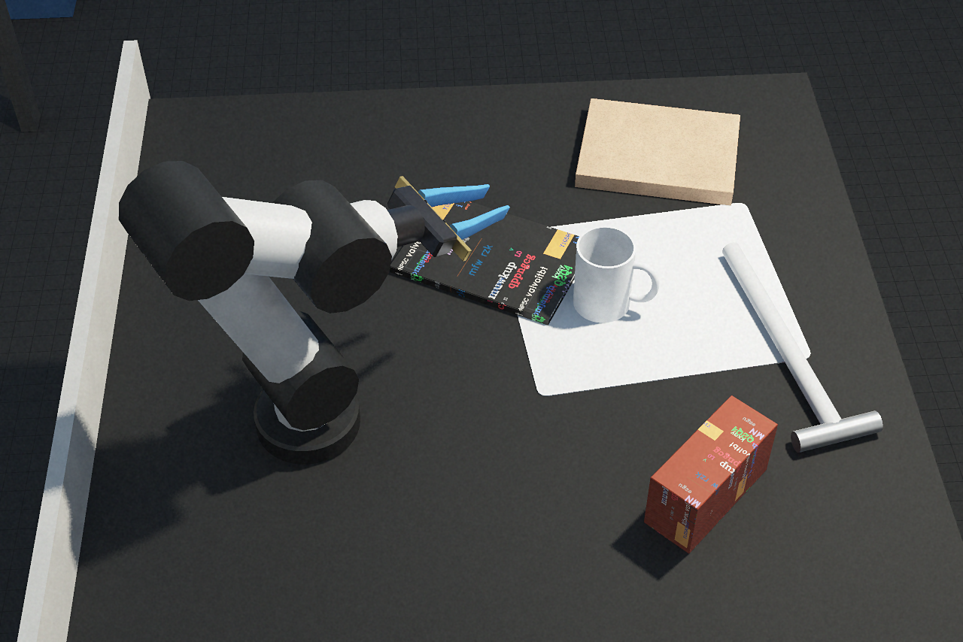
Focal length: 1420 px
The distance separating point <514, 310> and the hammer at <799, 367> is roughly 0.38 m.
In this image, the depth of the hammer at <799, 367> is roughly 1.79 m.
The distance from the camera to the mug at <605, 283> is 1.82 m.
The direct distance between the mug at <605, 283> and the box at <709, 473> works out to 0.32 m.
